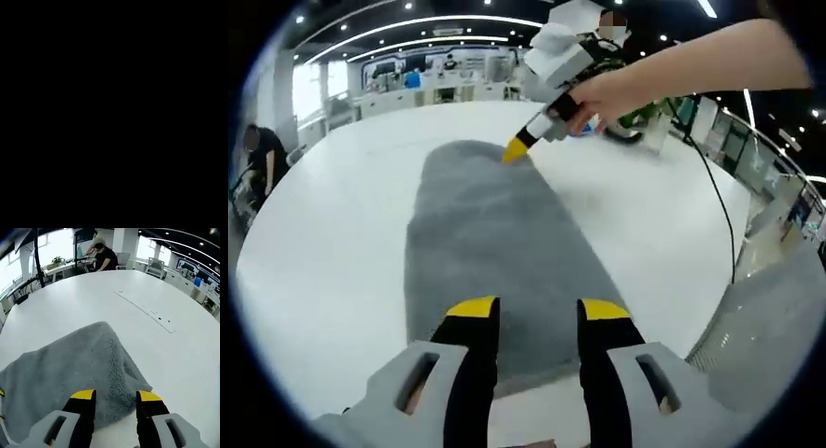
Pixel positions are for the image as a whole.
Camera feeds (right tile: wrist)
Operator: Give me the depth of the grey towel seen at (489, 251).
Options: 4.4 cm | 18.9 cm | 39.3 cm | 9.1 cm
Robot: 18.9 cm
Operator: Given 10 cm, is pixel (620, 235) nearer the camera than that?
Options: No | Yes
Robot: No
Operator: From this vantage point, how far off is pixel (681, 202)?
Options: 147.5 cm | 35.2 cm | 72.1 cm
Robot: 35.2 cm
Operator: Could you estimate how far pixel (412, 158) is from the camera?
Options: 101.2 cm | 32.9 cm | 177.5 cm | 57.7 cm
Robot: 32.9 cm
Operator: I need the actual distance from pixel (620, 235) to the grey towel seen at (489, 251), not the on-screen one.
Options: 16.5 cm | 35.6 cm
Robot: 16.5 cm
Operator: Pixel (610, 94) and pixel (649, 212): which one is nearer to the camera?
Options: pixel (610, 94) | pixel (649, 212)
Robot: pixel (610, 94)
